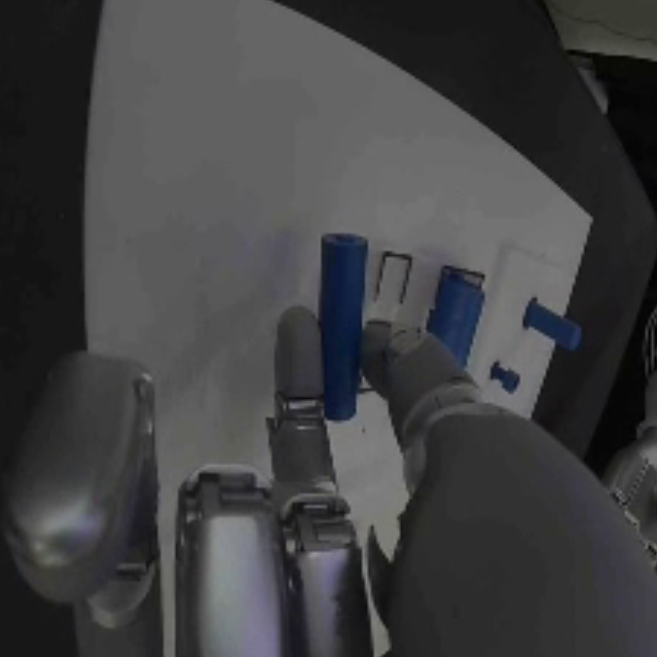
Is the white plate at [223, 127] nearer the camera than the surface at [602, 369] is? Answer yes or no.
Yes.
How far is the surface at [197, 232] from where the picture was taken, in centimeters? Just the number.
13.3
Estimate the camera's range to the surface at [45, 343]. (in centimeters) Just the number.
11.2
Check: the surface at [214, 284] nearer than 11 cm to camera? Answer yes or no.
No.
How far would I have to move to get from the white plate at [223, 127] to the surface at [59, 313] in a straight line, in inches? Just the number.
2.8
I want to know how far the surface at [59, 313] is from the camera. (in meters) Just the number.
0.113
